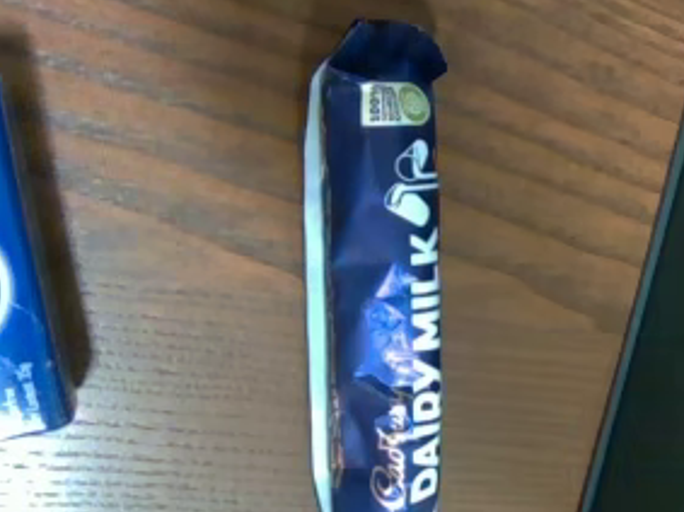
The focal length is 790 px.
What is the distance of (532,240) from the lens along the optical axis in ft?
0.756

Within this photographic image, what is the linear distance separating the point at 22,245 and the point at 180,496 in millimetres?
81

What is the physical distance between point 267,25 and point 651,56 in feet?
0.373

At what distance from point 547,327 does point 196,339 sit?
0.337 feet

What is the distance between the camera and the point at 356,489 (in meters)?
0.206

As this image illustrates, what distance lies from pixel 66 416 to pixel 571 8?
6.65 inches

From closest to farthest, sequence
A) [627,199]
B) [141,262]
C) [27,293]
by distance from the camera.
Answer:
[27,293], [141,262], [627,199]

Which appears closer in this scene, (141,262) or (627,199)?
(141,262)

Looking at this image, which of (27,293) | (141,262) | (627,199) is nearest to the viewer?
(27,293)

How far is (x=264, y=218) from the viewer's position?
0.693 ft

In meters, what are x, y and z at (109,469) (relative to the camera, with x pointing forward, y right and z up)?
(0.213, -0.059, -0.056)

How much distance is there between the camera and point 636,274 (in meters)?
0.241

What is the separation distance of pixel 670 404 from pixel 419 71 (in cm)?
12.1

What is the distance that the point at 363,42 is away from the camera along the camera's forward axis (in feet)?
0.618

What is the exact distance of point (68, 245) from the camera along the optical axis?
0.202 m

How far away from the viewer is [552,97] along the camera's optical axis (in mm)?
224

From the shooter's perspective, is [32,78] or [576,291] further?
[576,291]

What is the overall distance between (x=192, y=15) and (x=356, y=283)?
2.93 inches

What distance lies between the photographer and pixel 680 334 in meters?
0.222

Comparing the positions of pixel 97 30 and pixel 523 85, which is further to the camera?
pixel 523 85

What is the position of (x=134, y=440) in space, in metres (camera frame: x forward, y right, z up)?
(0.214, -0.053, -0.048)

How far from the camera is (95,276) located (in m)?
0.205

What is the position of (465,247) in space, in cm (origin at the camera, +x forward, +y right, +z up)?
(22.6, 3.6, 0.2)
